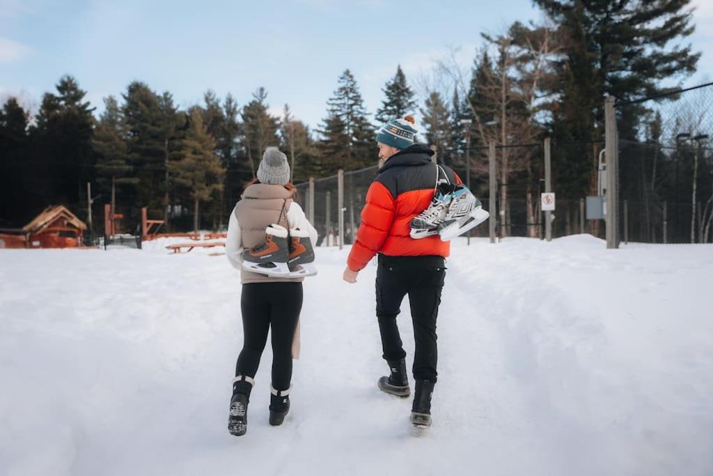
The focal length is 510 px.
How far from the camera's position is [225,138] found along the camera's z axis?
51.6 meters

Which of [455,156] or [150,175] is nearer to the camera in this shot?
[455,156]

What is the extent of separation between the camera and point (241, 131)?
49.9 m

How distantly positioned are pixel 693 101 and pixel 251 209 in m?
8.70

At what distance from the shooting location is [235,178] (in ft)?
152

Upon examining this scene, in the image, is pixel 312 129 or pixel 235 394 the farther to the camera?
pixel 312 129

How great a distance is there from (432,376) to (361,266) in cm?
77

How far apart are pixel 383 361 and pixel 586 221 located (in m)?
20.5

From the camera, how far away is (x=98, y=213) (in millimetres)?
44000

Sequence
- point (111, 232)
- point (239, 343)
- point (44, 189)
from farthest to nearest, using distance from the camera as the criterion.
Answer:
point (44, 189) > point (111, 232) > point (239, 343)

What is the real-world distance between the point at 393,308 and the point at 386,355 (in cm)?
41

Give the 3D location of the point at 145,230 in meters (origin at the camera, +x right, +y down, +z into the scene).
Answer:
(-11.30, -0.41, 27.44)

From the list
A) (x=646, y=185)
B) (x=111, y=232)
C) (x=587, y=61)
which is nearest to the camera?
(x=646, y=185)

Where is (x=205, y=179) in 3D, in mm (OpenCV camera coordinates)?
(-12955, -5003, 43875)

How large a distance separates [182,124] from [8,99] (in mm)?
16804

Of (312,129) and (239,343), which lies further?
(312,129)

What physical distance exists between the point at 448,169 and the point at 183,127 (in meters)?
50.8

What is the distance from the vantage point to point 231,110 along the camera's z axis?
54.8 m

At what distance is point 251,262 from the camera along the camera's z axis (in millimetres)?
2924

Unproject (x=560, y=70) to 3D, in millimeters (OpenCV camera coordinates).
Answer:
(10746, -8823, 26969)

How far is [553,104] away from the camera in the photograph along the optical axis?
27.4 metres

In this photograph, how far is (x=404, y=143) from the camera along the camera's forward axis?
10.4 ft

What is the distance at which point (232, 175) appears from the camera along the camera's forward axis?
46.6 metres
